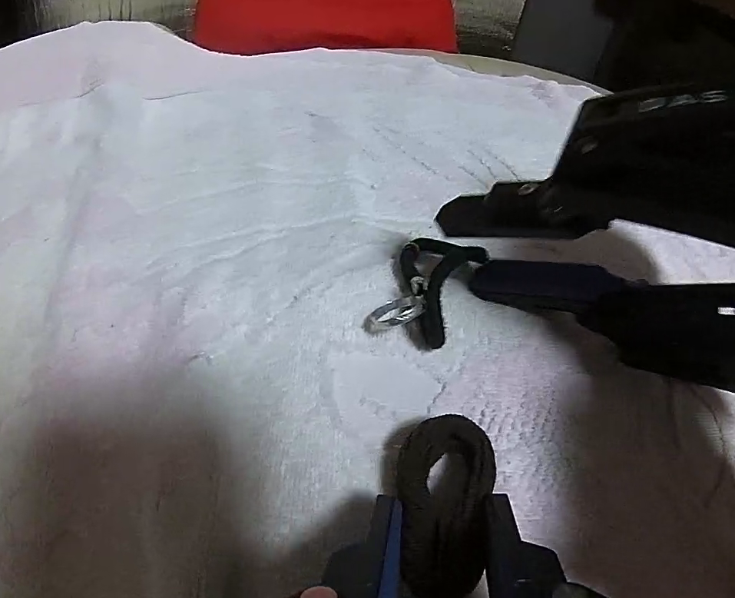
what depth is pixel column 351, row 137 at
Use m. 0.292 m
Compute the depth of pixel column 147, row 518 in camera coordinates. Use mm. 117 mm
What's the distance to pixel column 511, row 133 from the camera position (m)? 0.323 m
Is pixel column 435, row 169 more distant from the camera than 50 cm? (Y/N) N
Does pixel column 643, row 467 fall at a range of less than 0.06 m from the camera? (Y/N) N
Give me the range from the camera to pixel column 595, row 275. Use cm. 16.0 cm
